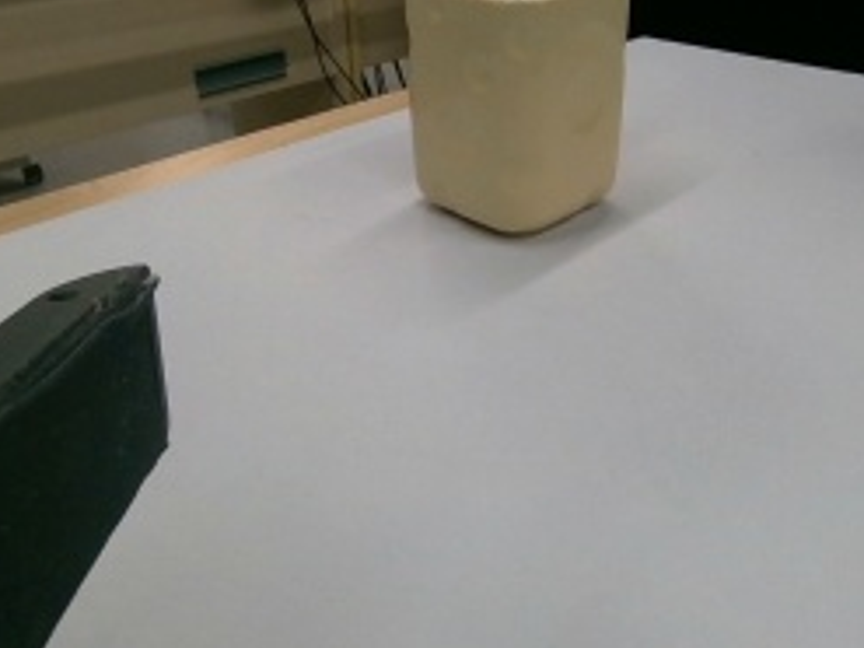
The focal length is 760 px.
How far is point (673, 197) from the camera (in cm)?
39.6
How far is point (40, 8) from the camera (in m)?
1.287
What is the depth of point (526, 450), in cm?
23.1
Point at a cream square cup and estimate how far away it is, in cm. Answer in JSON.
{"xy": [515, 92], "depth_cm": 31.8}
